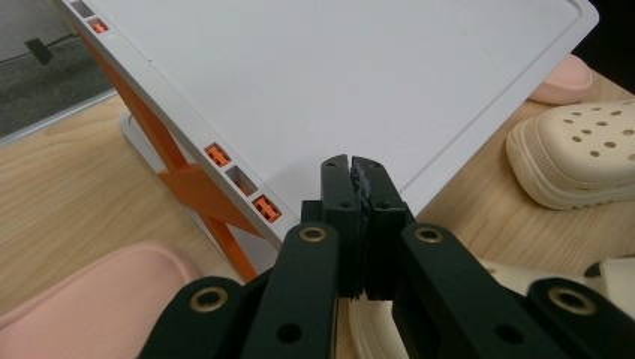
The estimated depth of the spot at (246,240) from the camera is 264 mm.
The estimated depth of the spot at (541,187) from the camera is 308 mm.
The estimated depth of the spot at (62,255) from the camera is 249 mm.
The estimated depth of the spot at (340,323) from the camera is 251 mm.
